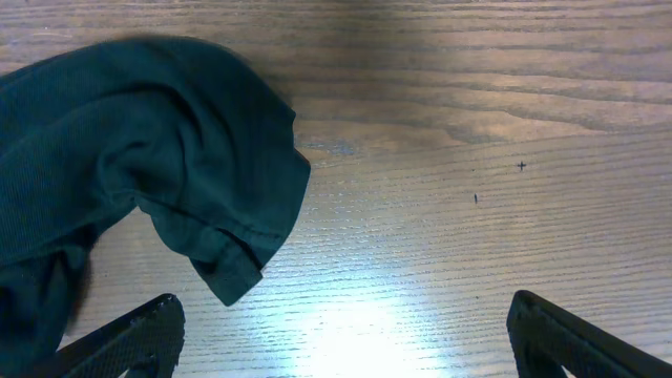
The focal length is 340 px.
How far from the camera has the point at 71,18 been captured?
8.26 inches

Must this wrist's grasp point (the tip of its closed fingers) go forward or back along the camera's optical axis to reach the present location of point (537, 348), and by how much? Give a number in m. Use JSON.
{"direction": "back", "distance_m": 0.020}

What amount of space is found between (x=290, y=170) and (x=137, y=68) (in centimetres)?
10.2

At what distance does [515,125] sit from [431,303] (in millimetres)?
131

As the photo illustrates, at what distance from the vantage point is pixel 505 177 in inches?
8.90

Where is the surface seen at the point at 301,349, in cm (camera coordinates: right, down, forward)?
(-2.4, 10.3, 21.9)

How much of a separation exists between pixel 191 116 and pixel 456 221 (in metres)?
0.176

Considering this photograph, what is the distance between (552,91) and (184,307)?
0.280 meters

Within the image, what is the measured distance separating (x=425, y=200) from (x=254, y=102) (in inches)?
4.91

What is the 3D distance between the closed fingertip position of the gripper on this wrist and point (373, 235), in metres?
0.128

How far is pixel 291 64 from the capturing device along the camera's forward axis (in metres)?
0.218

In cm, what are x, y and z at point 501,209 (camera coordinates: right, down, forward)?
(10.8, 1.3, 22.6)

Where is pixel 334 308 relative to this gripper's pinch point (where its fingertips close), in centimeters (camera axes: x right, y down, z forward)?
(-0.2, 4.3, 12.5)

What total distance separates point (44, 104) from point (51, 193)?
0.159 feet

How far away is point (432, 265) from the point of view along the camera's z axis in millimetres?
224

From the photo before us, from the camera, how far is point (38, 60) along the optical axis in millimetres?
209

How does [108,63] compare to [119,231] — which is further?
[119,231]

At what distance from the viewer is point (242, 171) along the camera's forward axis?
0.203 metres

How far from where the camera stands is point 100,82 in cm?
18.4

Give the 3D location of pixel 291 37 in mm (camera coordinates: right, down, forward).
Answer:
(-30, -98, 218)

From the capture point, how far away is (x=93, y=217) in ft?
0.636

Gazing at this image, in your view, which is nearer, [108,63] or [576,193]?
[108,63]

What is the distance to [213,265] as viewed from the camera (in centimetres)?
20.8

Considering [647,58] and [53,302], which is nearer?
[53,302]

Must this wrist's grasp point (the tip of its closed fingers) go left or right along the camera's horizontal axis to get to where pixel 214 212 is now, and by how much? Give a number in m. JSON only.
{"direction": "left", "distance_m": 0.074}
